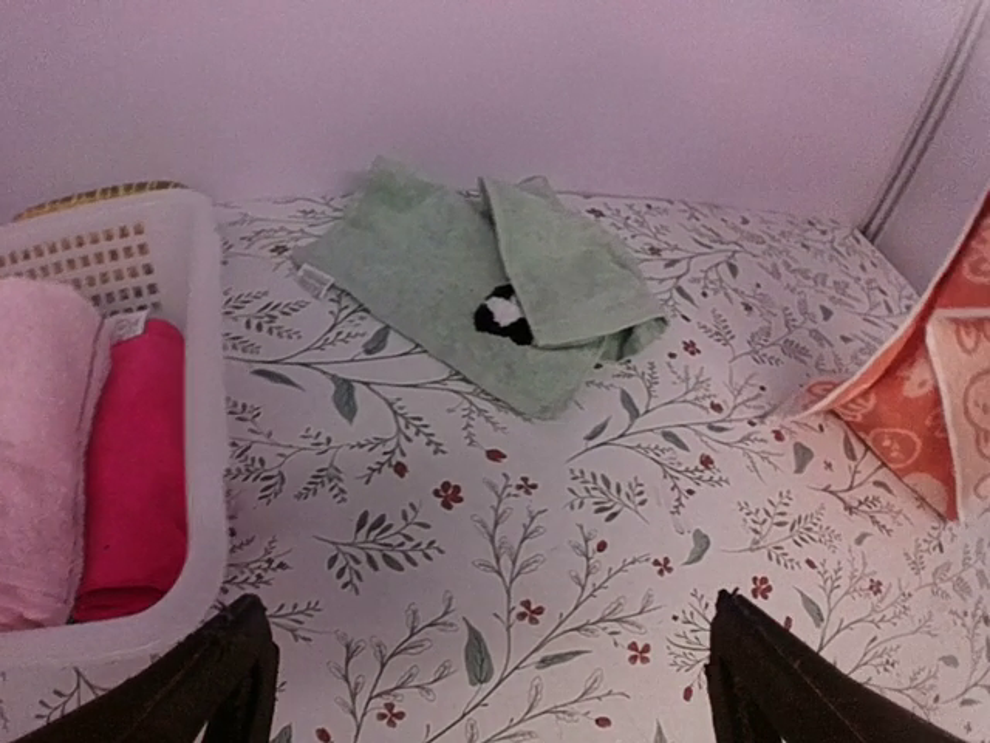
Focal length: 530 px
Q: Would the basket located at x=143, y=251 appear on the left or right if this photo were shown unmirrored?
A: left
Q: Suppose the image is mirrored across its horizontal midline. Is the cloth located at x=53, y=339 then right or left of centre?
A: left
